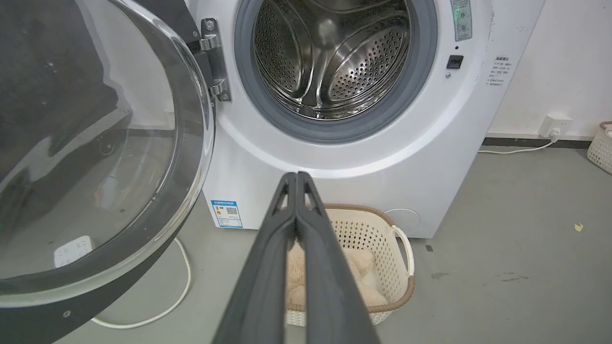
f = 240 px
Measured from the camera, the closer of point 265,124 and point 222,282 is point 265,124.
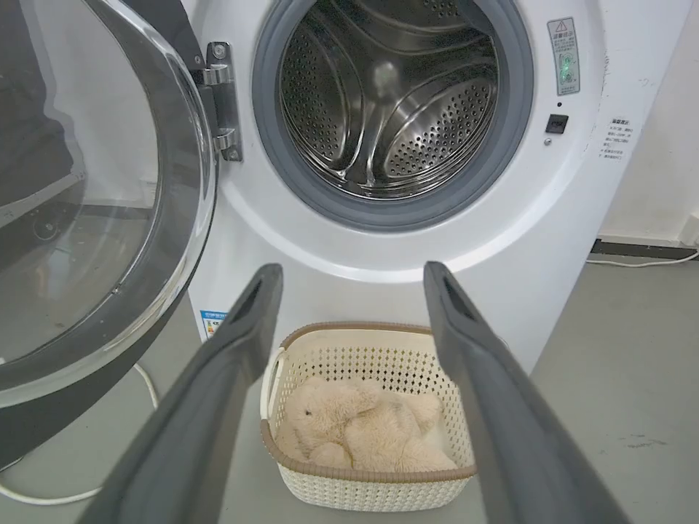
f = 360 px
Measured from the camera, the closer of point 122,404 and point 266,36 is point 266,36.
